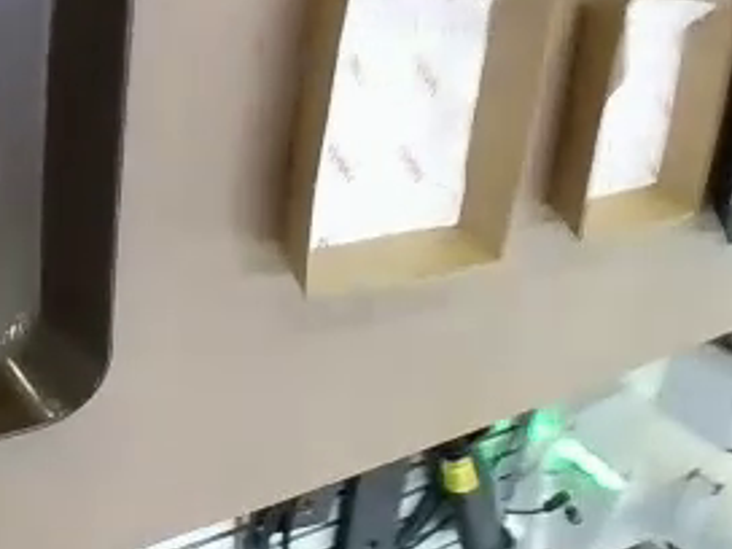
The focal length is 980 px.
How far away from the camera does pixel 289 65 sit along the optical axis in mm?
395

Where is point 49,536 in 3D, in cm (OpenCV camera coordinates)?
(-13.8, 11.4, 40.0)

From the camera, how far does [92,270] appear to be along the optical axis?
13.45 inches

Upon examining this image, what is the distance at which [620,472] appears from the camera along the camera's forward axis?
94.7cm

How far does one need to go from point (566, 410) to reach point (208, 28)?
2.269 ft

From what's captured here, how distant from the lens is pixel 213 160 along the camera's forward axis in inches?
15.22

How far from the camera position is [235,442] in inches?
17.93

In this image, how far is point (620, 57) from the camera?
1.648 feet

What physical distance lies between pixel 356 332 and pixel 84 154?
0.195 meters

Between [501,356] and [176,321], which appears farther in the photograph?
[501,356]

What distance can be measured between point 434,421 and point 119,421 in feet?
0.701

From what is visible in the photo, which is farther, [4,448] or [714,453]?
[714,453]

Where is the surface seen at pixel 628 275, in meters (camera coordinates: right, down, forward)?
(0.179, -0.001, 0.648)

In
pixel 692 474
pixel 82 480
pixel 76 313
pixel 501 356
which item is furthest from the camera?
pixel 692 474

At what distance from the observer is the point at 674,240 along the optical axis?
2.217 feet

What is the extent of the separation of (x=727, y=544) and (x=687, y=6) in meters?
0.556

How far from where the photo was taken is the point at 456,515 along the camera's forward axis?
2.845 ft

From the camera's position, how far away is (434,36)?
44.3 centimetres

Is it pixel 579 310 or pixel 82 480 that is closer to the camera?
pixel 82 480

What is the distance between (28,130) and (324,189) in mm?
147

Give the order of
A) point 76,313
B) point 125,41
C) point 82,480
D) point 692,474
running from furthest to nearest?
point 692,474
point 82,480
point 76,313
point 125,41

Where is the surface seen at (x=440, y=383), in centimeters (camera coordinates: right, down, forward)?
(4.2, 6.1, 54.6)
